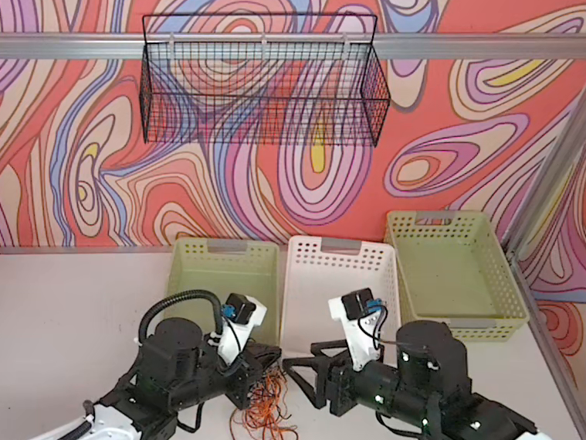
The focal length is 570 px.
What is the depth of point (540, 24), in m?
0.937
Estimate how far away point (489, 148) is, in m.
1.116
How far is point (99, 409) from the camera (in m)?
0.623
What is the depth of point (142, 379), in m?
0.673
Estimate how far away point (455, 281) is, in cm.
120.3
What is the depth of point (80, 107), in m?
1.031
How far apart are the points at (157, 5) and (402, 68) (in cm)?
43.6
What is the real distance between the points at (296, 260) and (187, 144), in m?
0.325
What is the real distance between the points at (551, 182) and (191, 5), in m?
0.779
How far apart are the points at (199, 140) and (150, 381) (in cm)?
58.7
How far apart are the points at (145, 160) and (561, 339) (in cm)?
89.8
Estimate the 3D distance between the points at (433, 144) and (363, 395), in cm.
65.0
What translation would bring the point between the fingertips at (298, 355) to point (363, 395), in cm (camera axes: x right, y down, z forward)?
6.4, 3.9, -9.4
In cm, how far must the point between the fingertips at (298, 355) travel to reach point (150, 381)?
21.6
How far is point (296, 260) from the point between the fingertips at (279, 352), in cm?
41.6
